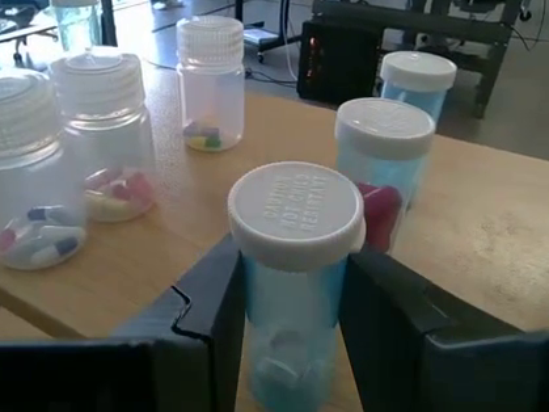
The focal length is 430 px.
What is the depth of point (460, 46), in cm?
296.3
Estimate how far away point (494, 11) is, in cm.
265.4
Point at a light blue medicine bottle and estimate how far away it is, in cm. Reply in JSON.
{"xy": [298, 226], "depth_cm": 8.0}
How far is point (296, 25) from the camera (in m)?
3.58
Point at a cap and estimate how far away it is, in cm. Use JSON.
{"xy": [419, 71], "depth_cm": 14.7}
